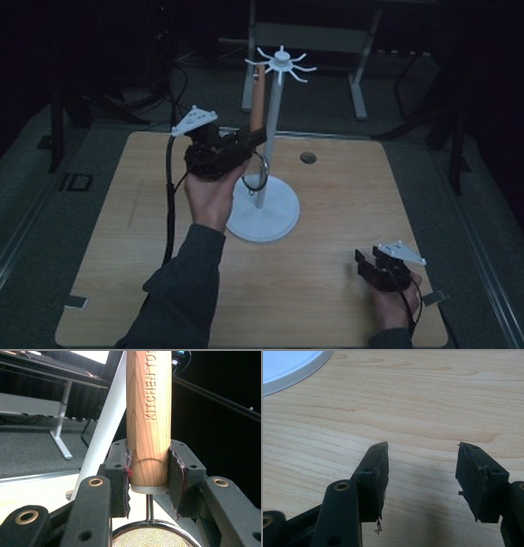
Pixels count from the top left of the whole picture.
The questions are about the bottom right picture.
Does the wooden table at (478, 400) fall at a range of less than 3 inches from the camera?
No.
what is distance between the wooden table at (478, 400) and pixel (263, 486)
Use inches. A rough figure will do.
8
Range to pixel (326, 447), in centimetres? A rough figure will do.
15
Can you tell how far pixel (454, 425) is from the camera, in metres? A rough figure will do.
0.16
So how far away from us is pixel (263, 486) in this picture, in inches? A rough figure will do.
5
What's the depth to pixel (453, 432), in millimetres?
157
